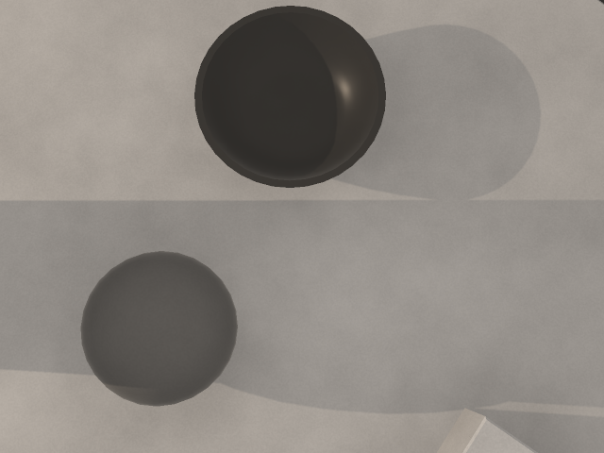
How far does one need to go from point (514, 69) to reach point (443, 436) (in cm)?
16.2

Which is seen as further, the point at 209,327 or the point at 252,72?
the point at 252,72

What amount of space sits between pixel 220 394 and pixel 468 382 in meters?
0.102

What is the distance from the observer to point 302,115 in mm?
286

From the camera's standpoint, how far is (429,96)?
0.292m

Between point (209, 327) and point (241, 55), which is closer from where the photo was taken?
point (209, 327)

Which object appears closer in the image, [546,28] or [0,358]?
[0,358]

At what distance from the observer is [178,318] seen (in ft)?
0.726

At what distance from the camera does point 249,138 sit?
28.3cm

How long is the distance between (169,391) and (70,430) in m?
0.069

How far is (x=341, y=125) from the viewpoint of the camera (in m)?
0.284

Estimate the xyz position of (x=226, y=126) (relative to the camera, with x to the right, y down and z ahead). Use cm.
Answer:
(-3.2, -4.2, 27.7)

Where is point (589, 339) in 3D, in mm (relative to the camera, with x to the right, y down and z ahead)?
(119, 47, 273)

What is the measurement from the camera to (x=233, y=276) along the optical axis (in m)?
0.278

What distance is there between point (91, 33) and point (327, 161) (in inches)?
4.85

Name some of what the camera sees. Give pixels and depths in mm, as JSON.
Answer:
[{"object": "ball", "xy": [159, 328], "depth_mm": 219}]

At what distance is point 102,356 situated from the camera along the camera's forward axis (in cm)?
22.3

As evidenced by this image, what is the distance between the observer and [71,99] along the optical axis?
0.292 metres
